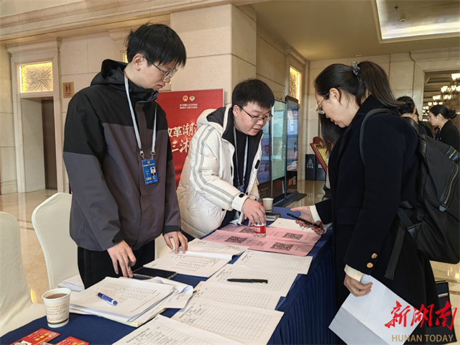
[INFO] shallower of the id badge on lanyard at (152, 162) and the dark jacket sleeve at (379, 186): the dark jacket sleeve
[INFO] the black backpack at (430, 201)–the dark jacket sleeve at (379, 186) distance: 0.20 meters
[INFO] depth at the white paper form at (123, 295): 1.40 meters
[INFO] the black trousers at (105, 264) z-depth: 1.70 meters
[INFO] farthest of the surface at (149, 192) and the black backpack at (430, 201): the surface at (149, 192)
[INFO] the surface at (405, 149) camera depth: 1.44 meters
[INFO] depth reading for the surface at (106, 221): 1.55 meters
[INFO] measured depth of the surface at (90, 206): 1.55 meters
